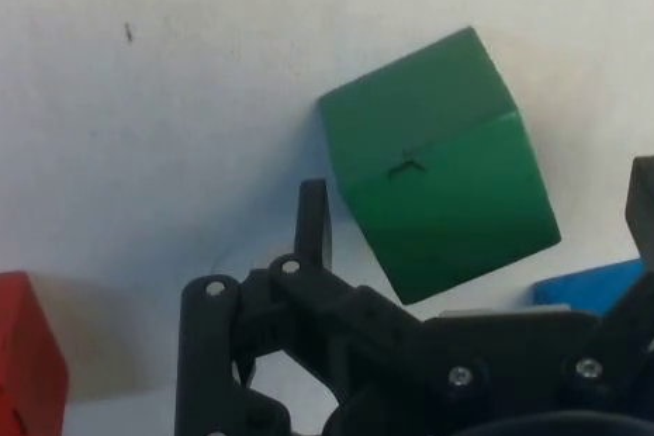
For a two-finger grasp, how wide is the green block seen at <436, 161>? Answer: 2.0 inches
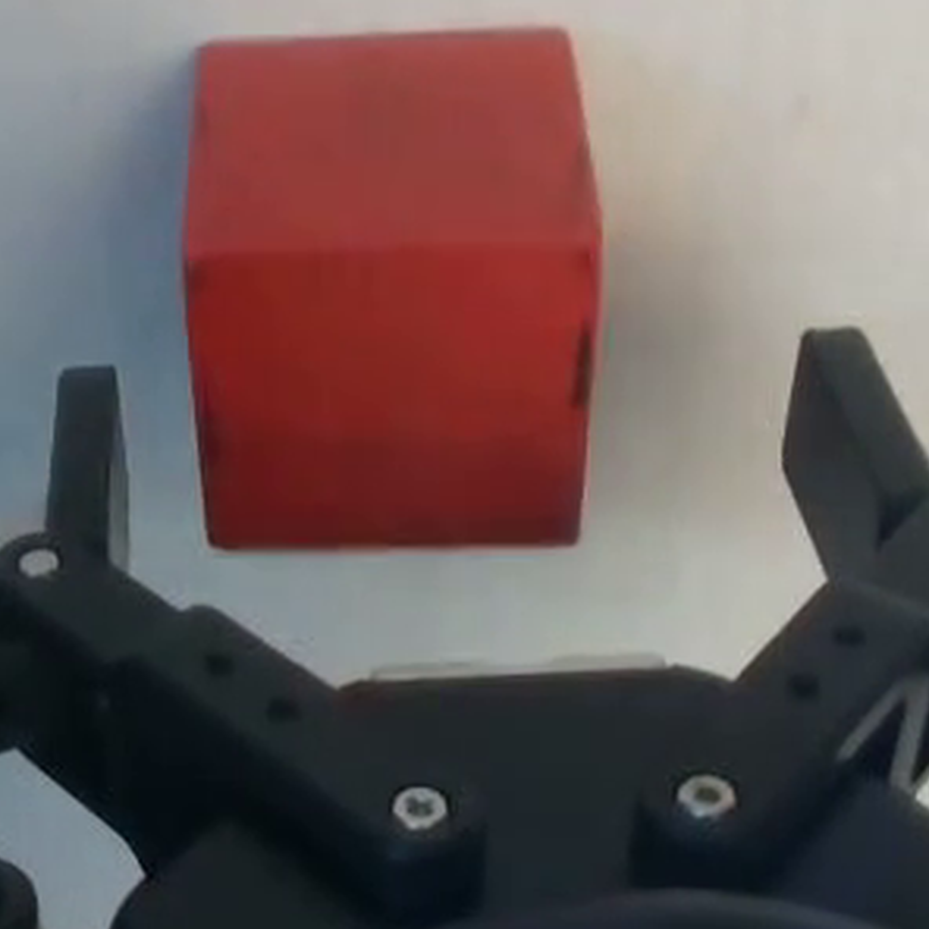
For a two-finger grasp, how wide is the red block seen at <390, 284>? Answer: 2.0 inches
